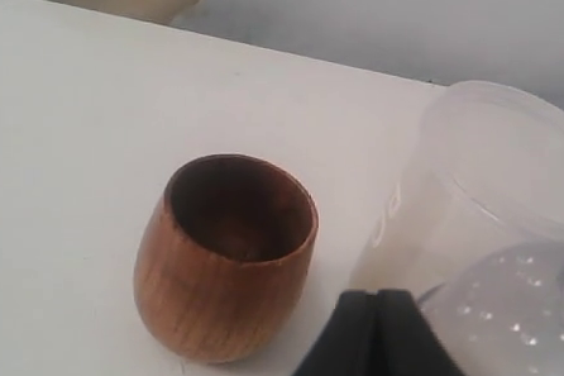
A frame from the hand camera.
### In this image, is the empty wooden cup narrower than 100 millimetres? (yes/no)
yes

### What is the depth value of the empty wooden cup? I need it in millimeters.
243 millimetres or so.

